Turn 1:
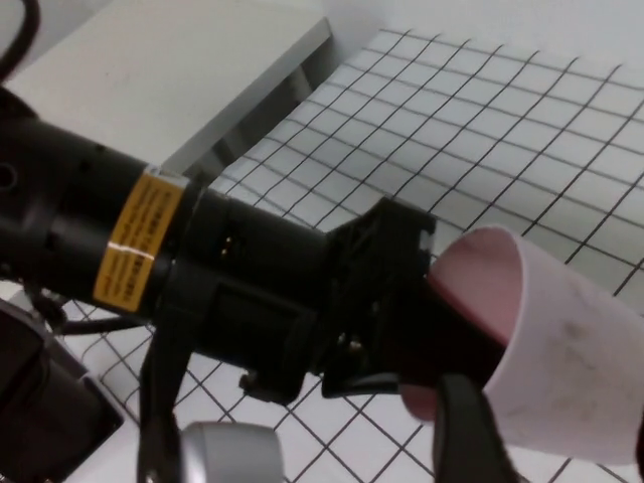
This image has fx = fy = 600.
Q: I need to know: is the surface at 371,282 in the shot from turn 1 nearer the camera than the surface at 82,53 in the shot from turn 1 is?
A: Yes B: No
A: A
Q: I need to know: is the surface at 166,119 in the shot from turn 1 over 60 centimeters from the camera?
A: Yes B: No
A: A
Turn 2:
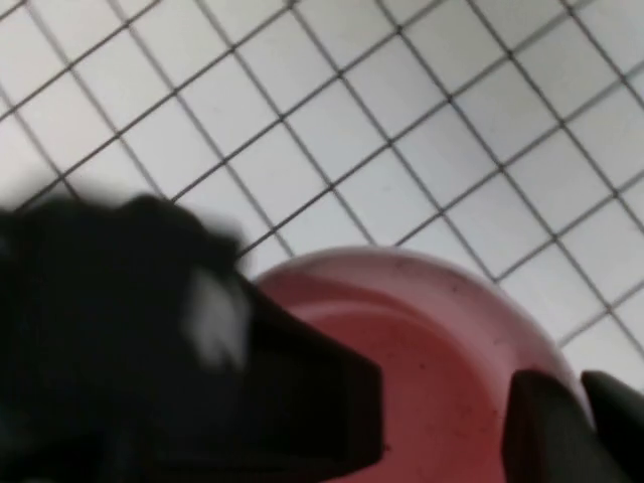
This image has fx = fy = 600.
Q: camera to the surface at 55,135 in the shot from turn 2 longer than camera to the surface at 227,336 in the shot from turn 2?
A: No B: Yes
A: B
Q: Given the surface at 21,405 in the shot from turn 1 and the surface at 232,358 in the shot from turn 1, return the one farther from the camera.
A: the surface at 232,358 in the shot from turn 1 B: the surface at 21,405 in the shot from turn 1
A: B
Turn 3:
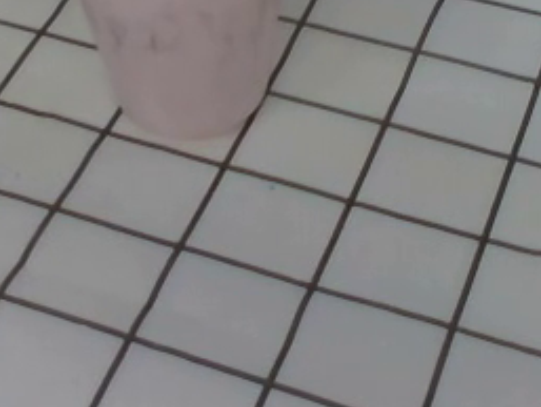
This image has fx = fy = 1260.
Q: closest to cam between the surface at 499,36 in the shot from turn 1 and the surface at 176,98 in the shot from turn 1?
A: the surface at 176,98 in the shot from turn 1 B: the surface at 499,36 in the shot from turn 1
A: B
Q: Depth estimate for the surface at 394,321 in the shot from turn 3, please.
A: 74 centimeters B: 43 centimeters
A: B
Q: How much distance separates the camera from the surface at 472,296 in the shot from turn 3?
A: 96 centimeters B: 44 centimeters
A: B
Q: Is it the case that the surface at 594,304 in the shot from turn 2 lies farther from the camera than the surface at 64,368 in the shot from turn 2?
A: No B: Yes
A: B
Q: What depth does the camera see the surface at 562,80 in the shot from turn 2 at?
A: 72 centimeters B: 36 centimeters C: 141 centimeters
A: B
